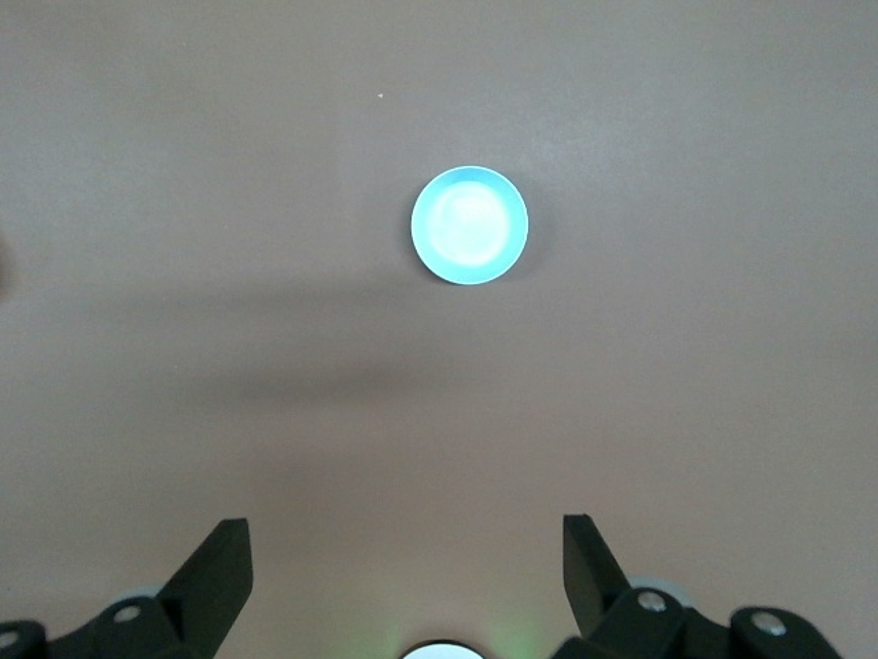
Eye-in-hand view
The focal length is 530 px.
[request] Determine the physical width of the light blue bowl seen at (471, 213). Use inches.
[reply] About 4.8 in
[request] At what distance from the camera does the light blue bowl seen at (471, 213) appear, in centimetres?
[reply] About 57.4 cm
